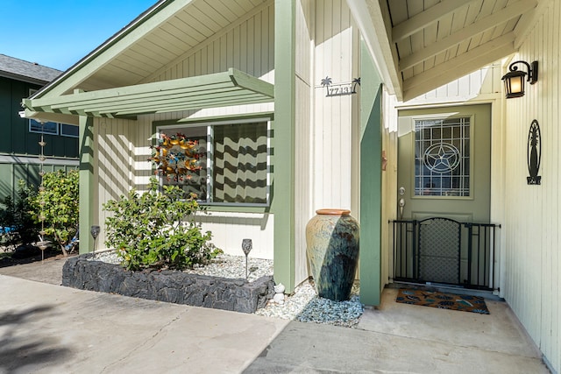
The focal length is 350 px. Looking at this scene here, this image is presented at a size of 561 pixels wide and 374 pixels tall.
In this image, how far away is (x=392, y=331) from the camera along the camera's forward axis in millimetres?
3143

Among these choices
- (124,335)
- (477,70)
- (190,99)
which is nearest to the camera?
(124,335)

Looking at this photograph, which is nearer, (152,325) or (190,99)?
(152,325)

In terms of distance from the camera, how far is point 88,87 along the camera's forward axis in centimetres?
570

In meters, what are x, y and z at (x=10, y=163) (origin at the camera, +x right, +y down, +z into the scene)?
(-5.93, -0.52, 7.73)

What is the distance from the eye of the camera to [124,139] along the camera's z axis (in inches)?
246

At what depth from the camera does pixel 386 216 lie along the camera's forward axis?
410 cm

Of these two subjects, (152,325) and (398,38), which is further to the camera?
(152,325)

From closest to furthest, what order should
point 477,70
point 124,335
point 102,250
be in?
point 124,335 → point 477,70 → point 102,250

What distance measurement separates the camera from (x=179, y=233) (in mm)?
4426

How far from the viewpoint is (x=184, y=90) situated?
4070mm

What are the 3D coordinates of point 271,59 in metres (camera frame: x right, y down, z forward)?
(-0.14, -1.93, 5.32)

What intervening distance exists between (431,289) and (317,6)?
13.0 ft

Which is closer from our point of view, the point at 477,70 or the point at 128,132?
the point at 477,70

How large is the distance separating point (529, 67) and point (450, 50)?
2.42ft

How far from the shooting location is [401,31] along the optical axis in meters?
2.53

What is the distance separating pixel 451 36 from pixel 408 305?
8.80 ft

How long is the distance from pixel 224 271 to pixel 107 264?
147 centimetres

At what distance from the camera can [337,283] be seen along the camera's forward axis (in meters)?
3.79

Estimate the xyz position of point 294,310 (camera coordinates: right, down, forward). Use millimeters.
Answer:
(150, 1279, 3633)

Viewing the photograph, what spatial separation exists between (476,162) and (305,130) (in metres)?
2.08

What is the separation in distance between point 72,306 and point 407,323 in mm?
3480

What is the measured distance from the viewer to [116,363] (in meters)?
2.62
